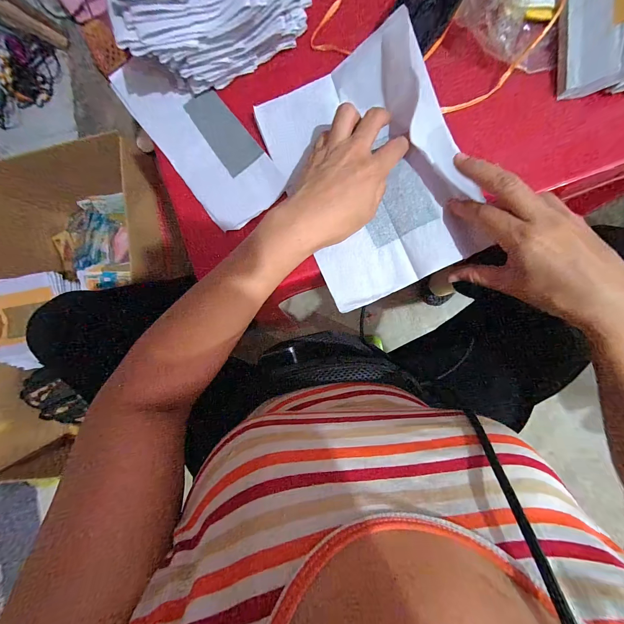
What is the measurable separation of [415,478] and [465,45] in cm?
41.0

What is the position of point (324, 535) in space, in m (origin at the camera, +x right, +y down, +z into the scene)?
(0.006, 0.113, 0.145)

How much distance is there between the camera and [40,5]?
34.24 inches

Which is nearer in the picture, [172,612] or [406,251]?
[172,612]

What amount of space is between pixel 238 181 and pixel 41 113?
3.596ft

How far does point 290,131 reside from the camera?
308 mm

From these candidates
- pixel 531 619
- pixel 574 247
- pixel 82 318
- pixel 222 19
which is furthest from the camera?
pixel 82 318

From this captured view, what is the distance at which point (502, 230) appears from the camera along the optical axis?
0.778 ft

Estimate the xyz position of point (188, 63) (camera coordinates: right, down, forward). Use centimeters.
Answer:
(-12.0, -24.3, 28.2)

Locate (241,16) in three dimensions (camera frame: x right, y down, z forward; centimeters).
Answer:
(-6.3, -26.2, 25.5)

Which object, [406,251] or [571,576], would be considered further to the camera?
[406,251]

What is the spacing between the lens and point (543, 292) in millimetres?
233

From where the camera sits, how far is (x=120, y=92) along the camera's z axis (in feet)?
1.089

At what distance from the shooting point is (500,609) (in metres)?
0.127

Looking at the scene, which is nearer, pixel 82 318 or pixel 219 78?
pixel 219 78

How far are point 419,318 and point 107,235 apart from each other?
0.907 metres

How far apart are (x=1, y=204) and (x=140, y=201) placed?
0.425 metres

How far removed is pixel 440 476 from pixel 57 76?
1.449 meters

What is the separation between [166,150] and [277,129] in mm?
128

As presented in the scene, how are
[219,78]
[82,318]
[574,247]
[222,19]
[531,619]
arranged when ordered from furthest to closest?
[82,318], [219,78], [222,19], [574,247], [531,619]

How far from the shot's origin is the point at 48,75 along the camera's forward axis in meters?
0.919

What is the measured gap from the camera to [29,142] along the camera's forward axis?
0.909 m

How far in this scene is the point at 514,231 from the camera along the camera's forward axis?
0.754 ft
